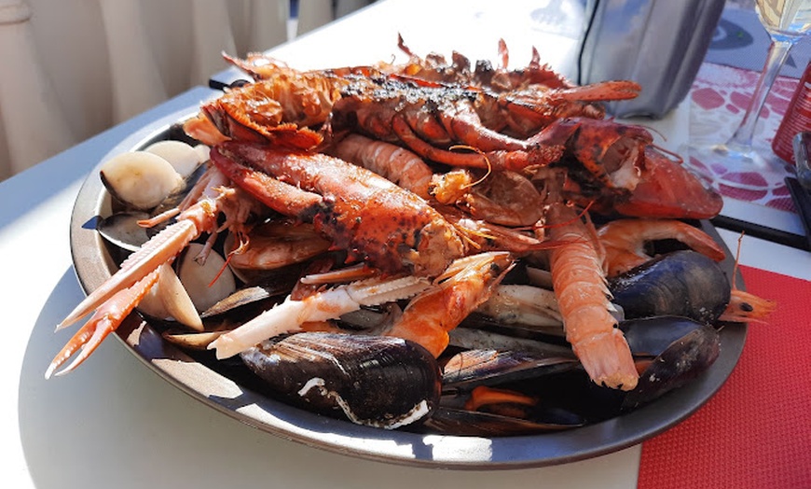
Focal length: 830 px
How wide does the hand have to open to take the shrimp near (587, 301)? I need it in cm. 2.3 cm
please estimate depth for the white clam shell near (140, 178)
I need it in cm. 44.0 cm
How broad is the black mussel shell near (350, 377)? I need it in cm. 3.3 cm
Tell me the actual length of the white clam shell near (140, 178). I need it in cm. 4.4 cm
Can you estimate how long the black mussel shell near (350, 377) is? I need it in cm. 8.0 cm
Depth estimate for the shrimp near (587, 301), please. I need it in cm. 37.2 cm
